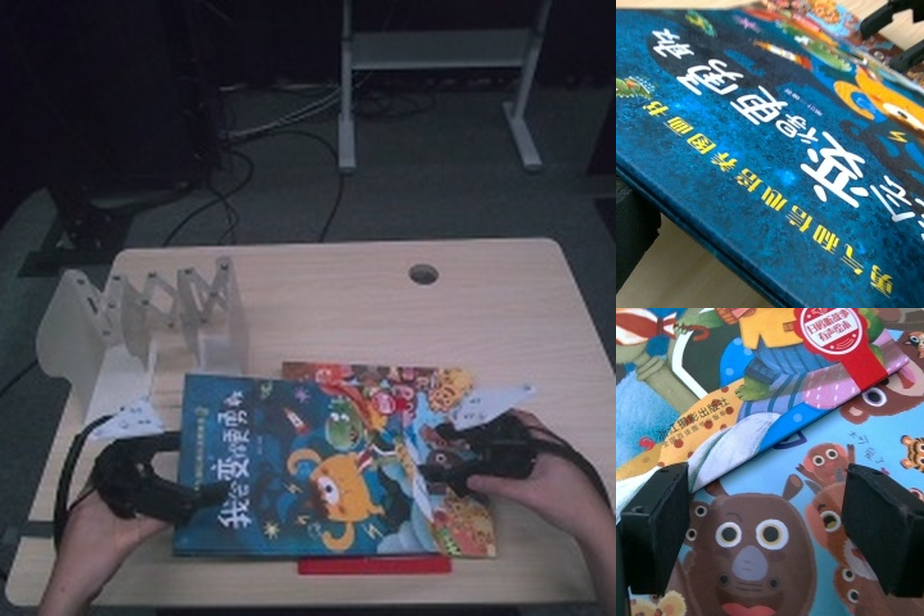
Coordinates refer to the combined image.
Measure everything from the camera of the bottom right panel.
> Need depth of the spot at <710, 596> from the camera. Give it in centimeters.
The z-distance from the camera to the spot at <710, 596> is 9.2 cm.
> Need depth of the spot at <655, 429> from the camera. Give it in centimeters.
The z-distance from the camera to the spot at <655, 429> is 10.3 cm.
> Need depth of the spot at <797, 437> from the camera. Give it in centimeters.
The z-distance from the camera to the spot at <797, 437> is 12.4 cm.
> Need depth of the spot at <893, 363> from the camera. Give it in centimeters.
The z-distance from the camera to the spot at <893, 363> is 14.3 cm.
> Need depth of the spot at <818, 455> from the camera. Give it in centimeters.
The z-distance from the camera to the spot at <818, 455> is 12.1 cm.
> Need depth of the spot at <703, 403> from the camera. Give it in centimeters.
The z-distance from the camera to the spot at <703, 403> is 10.9 cm.
